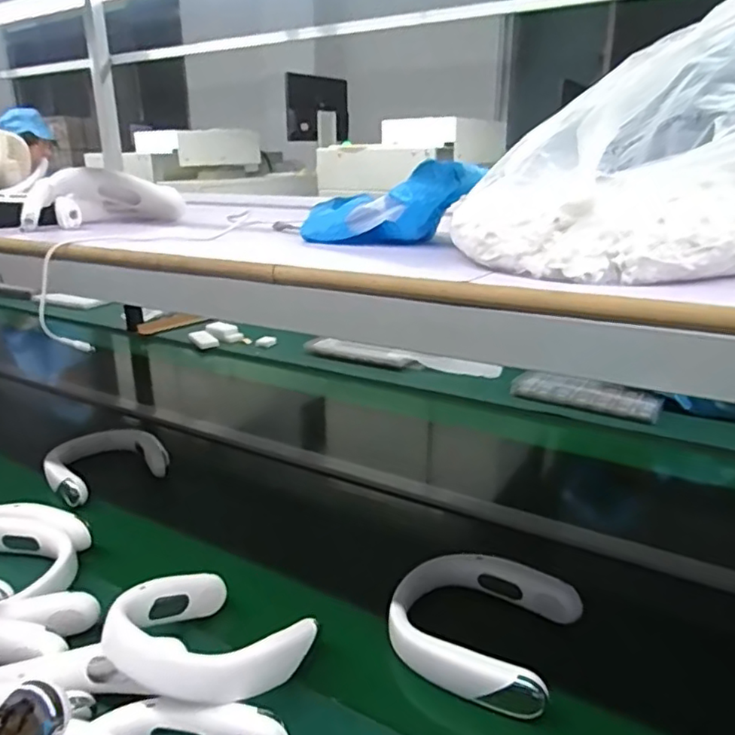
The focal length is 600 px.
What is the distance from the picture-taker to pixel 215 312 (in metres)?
2.043

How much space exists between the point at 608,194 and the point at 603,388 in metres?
1.115

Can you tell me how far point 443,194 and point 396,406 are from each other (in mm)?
1195

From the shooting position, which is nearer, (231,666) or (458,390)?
(231,666)

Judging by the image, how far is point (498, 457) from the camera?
258.7 centimetres

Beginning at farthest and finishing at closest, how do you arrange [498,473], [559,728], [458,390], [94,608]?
[498,473]
[458,390]
[94,608]
[559,728]

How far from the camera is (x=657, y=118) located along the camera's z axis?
21.69 inches

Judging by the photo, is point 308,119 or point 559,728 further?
point 308,119

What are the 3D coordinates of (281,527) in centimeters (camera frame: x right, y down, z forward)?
(-30.3, 56.3, 210.5)

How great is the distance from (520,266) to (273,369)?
1543mm

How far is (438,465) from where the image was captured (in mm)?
2649

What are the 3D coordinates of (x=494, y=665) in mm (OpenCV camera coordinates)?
(136, 320, 642)

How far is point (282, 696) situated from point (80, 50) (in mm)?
2160

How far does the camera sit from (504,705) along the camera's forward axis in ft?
2.072

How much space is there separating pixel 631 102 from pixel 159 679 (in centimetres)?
64.8

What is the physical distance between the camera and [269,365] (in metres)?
1.916

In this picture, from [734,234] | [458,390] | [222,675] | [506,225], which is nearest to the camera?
[734,234]

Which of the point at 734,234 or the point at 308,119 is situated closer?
the point at 734,234

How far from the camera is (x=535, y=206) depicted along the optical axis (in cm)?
45.9

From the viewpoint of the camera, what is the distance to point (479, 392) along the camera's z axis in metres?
1.585

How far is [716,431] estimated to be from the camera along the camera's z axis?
4.189 ft

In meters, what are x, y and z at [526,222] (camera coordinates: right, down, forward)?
(0.121, -0.110, 0.455)

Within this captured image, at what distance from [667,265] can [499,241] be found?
0.397ft
